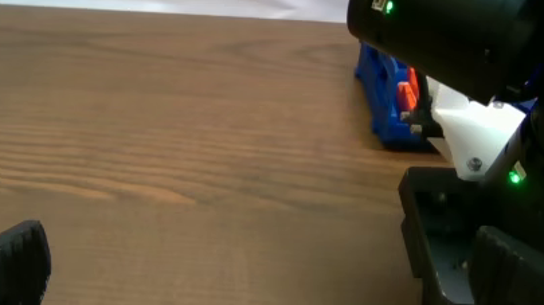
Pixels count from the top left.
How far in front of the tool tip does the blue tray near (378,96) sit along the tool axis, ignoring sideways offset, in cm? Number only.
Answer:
29.3
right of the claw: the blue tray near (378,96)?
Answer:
Yep.
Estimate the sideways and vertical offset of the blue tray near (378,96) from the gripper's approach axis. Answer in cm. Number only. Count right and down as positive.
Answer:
(11.0, 10.9)
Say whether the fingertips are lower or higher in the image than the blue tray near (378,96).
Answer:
Lower.
